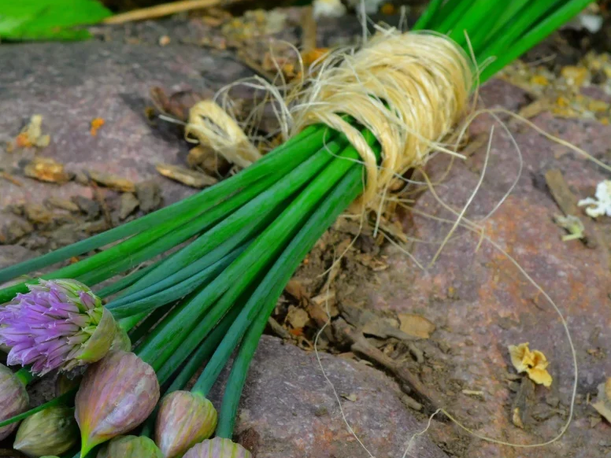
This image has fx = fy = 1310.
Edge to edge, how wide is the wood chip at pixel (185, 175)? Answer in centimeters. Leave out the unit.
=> 0.4
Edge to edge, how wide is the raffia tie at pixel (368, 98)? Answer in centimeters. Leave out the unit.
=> 3.5
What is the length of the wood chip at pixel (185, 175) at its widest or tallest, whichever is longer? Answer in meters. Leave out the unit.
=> 0.016
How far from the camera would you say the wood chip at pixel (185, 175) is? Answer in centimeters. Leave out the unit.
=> 32.7
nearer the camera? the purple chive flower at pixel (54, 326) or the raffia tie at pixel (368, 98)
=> purple chive flower
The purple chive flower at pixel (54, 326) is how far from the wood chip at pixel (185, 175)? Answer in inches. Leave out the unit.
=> 3.8
